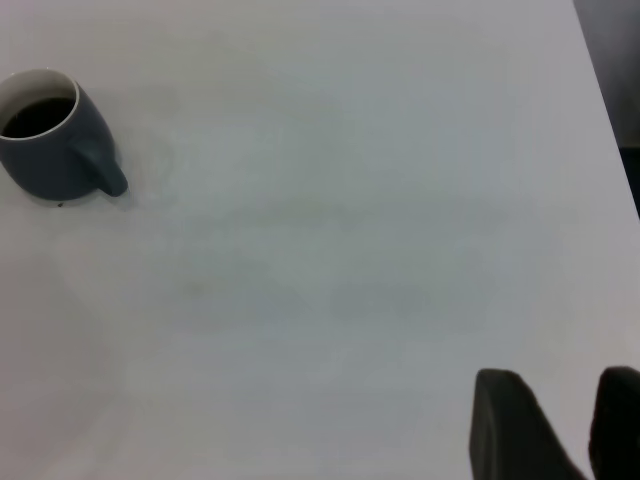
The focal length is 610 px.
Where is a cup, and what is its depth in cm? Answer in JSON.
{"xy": [50, 150], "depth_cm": 50.0}
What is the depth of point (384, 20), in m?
0.682
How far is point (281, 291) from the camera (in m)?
0.515
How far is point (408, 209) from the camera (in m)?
0.559
